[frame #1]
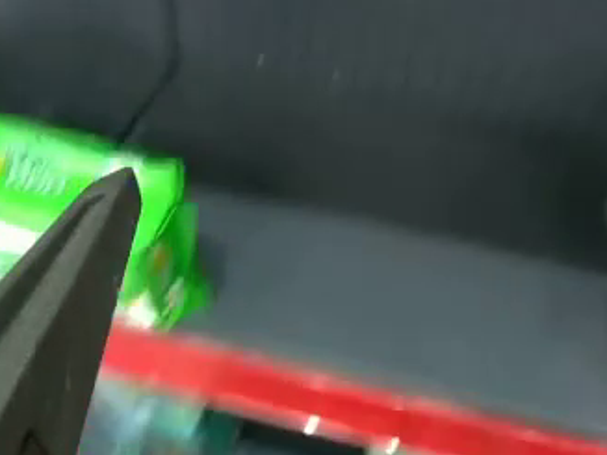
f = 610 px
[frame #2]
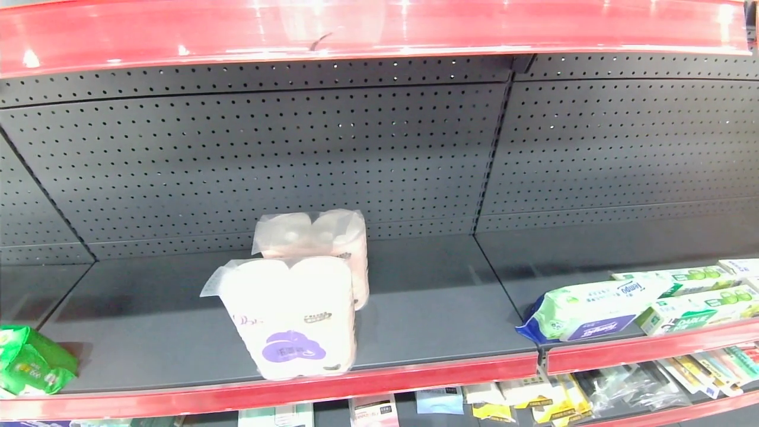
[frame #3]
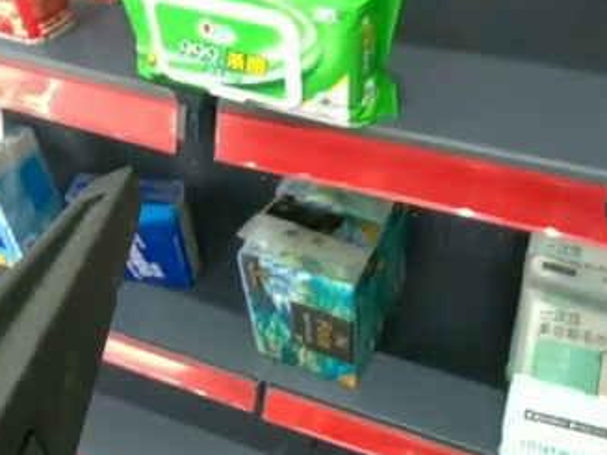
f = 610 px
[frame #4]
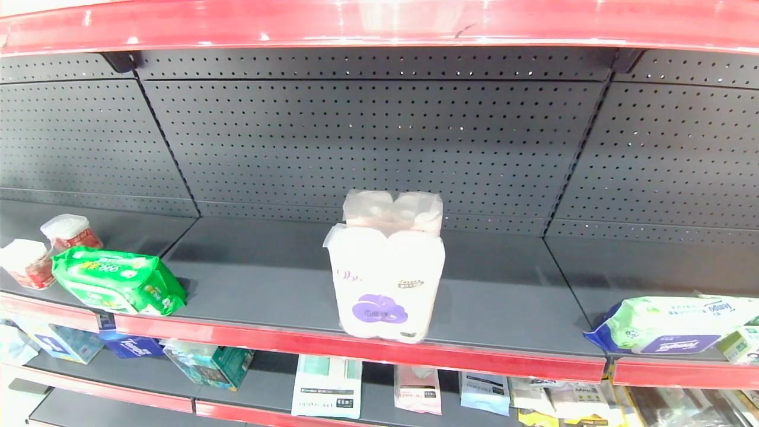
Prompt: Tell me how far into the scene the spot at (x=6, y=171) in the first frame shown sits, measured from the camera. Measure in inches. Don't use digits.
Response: fourteen inches

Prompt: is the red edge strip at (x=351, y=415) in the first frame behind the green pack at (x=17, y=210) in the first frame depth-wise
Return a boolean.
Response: true

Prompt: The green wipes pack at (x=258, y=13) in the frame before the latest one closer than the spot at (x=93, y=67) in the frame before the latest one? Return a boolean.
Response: true

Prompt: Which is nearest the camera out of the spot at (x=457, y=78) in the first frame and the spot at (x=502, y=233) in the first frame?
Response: the spot at (x=502, y=233) in the first frame

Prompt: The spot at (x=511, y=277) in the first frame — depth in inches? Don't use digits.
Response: eighteen inches

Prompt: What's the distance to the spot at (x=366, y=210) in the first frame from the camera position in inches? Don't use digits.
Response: nineteen inches

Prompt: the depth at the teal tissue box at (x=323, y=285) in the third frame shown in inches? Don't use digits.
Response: twenty-four inches

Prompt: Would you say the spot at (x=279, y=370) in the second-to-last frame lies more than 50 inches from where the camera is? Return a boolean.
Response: false

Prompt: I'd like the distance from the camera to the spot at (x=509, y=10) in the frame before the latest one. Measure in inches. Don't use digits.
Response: twenty-two inches

